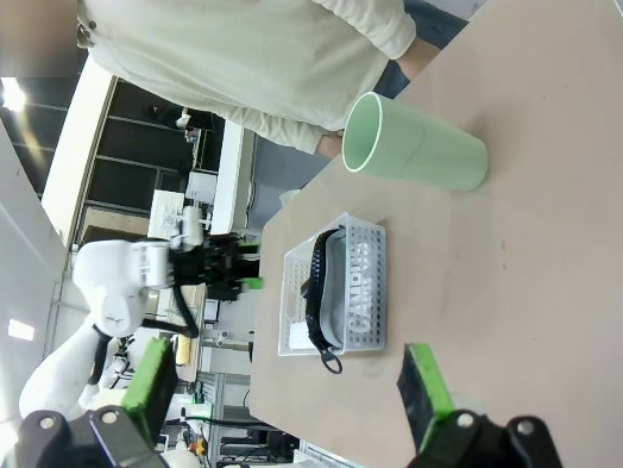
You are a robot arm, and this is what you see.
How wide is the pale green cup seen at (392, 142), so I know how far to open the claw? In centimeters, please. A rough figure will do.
7 cm

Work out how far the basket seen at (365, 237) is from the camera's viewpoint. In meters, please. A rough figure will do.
0.64 m

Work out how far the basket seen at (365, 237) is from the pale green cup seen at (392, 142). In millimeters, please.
255 mm

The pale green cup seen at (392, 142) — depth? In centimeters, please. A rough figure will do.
41 cm

